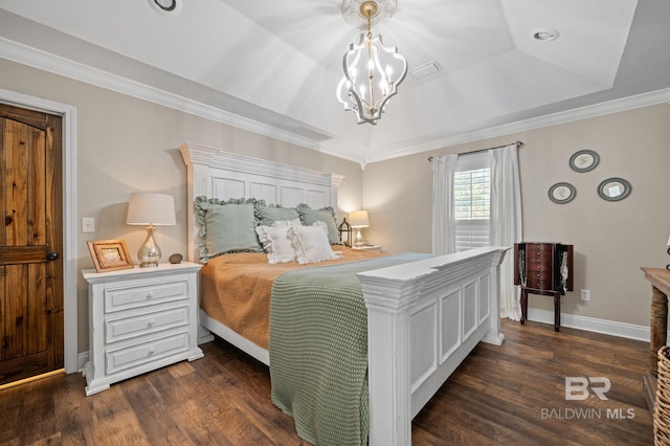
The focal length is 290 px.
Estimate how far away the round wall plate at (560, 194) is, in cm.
325.8
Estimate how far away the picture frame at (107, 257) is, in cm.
220.3
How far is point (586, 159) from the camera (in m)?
3.135
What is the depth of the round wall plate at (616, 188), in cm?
297.8
